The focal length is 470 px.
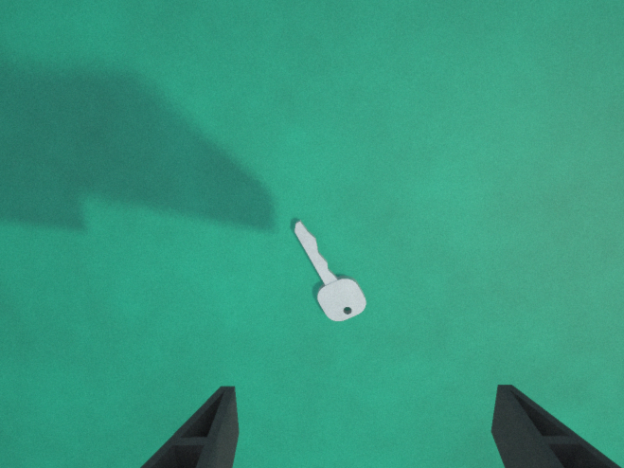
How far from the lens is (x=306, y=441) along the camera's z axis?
0.24 m

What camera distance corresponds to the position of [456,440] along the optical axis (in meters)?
0.24

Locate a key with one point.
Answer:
(332, 285)

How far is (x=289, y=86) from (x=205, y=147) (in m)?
0.04

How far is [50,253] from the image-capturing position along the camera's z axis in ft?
0.70

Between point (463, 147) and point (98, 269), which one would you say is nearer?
point (463, 147)

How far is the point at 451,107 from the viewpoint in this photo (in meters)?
0.18

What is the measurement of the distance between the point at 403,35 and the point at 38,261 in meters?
0.18

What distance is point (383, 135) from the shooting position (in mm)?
187

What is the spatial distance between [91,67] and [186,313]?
0.367 ft

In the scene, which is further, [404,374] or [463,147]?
[404,374]

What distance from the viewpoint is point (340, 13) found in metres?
0.17

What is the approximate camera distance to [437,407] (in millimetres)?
234

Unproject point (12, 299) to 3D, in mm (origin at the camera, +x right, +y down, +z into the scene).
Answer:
(-141, 31, 222)

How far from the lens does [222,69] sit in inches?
7.12

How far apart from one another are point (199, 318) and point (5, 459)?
0.482ft

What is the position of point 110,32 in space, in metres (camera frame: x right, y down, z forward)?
(-0.076, -0.076, 0.178)
